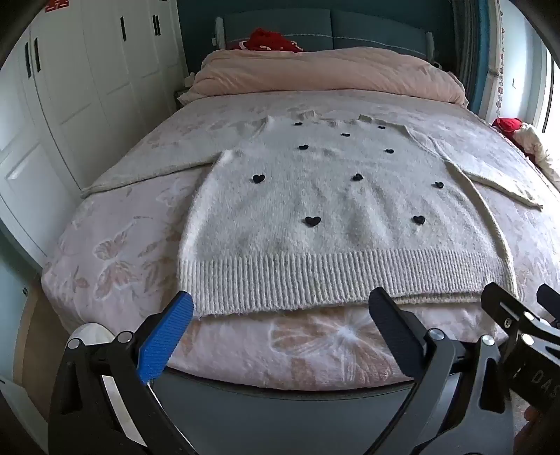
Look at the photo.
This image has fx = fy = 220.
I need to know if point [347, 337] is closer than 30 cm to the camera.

yep

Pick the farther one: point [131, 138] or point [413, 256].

point [131, 138]

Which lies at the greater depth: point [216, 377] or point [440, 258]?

point [440, 258]

